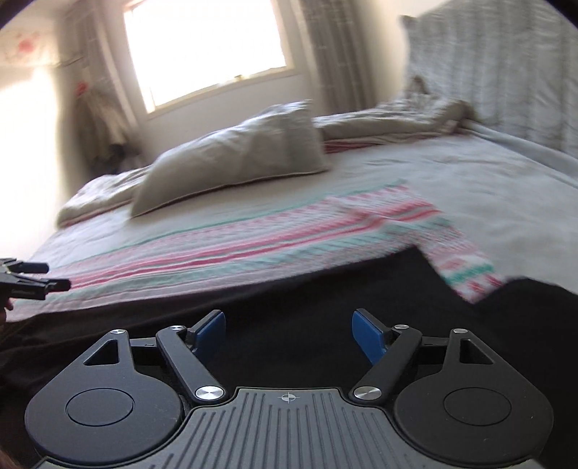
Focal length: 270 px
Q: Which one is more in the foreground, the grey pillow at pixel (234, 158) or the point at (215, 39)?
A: the grey pillow at pixel (234, 158)
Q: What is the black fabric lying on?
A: The bed
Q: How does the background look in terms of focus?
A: Blurry and out of focus
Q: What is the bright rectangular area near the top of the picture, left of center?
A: It is a window with daylight coming through.
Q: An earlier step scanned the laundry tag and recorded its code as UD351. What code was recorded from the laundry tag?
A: UD351
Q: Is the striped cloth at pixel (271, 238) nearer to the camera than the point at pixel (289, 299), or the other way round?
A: the point at pixel (289, 299)
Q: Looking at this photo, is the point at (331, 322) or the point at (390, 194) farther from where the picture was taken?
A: the point at (390, 194)
